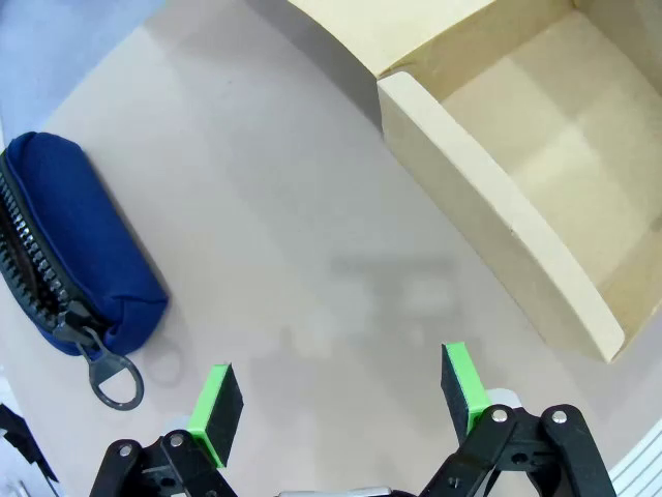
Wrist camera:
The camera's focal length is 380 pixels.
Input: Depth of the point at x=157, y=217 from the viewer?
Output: 28.2 centimeters
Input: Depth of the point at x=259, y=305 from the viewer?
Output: 26.2 centimeters
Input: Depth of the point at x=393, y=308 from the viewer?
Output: 24.7 centimeters
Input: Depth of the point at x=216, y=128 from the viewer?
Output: 28.3 centimeters
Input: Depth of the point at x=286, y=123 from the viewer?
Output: 27.4 centimeters
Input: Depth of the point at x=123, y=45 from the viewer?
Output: 31.8 centimeters
